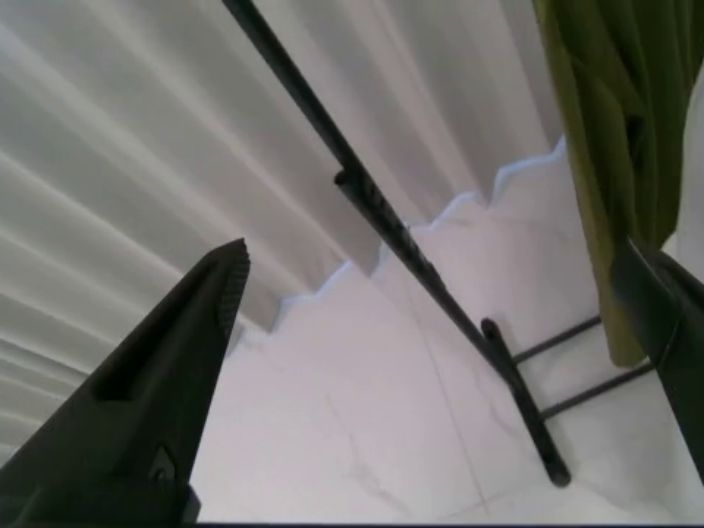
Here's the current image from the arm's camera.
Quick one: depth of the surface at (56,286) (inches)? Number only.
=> 51.3
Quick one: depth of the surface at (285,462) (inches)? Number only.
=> 50.3
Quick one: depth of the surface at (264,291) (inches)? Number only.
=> 61.5
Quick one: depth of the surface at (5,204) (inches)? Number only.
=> 43.5
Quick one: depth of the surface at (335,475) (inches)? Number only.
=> 46.4
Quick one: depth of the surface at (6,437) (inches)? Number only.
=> 65.5
